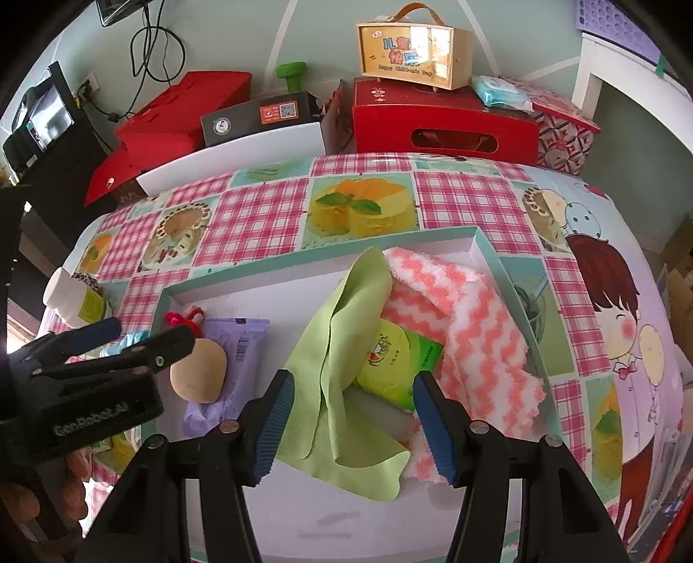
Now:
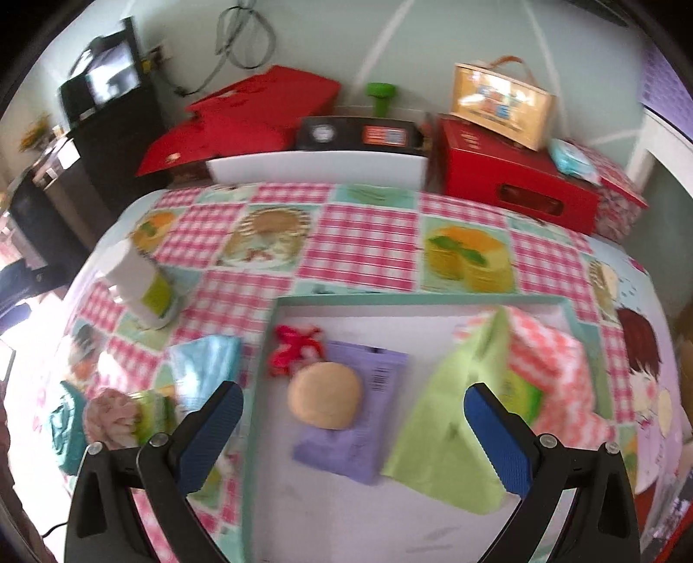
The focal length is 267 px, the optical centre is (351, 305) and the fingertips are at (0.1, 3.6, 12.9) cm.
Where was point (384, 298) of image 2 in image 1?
[257, 266]
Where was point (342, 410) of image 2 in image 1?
[205, 382]
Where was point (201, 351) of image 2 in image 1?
[120, 349]
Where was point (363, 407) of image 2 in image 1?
[227, 379]
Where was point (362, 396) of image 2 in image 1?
[227, 368]
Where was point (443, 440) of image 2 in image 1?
[315, 410]
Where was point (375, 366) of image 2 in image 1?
[240, 337]
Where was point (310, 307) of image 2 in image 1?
[195, 291]
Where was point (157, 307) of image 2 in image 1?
[92, 320]
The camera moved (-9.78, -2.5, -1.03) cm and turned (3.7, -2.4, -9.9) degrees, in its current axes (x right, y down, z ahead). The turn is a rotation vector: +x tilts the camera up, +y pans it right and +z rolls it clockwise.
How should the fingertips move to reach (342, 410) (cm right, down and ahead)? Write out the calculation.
In image 1: (205, 382)
Lens distortion: too large to triangulate
Depth by eye ≈ 17.4 cm
Right of the camera ≈ -0.6 cm
Down from the camera ≈ 7.2 cm
Offset = (right, down, depth) − fingertips = (-0.6, 7.2, 17.4) − (0.1, 3.6, 12.9) = (-0.7, 3.6, 4.5) cm
If I closed now, would that point be between the fingertips? no
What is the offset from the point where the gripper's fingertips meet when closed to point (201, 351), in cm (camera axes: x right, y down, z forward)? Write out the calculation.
In image 1: (120, 349)
Lens distortion: too large to triangulate
Depth by eye ≈ 21.4 cm
Right of the camera ≈ -13.7 cm
Down from the camera ≈ 4.2 cm
Offset = (right, down, depth) − fingertips = (-13.7, 4.2, 21.4) − (0.1, 3.6, 12.9) = (-13.8, 0.6, 8.5) cm
If I closed now, would that point be between the fingertips? no
